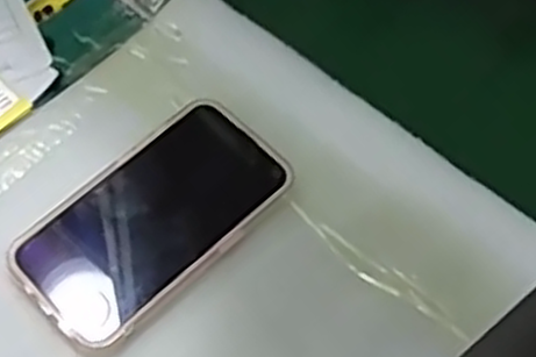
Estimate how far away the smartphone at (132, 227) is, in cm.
47.5
